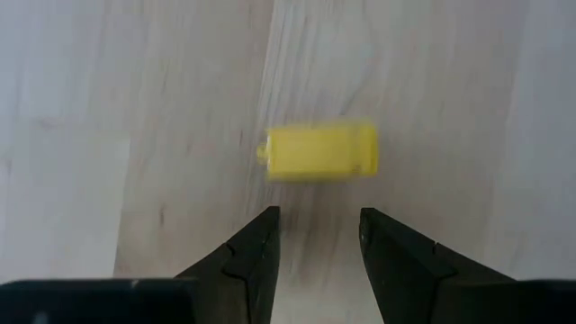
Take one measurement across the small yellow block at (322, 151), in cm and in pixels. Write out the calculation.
True size ≈ 4.2 cm
Edges: (257, 157), (378, 146)
Size in the image = √((378 - 257)² + (157 - 146)²) = 121 px
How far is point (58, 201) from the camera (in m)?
0.109
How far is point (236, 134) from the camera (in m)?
0.106
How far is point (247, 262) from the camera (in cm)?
6.5
